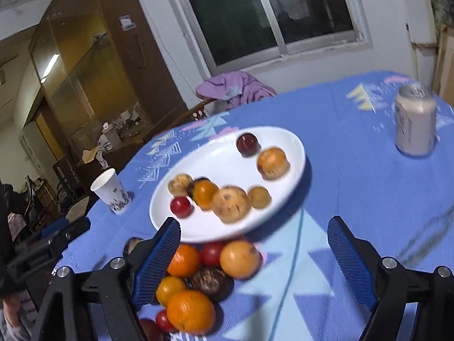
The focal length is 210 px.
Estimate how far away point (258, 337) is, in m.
0.14
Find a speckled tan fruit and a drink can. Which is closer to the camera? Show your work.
Speckled tan fruit: pixel (231, 204), depth ≈ 25.1 cm
Drink can: pixel (416, 106), depth ≈ 20.5 cm
Depths: 20.5 < 25.1
Closer: drink can
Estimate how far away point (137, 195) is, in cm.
44.1
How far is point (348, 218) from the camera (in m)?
0.22
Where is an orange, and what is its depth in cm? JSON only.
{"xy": [190, 311], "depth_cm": 14.7}
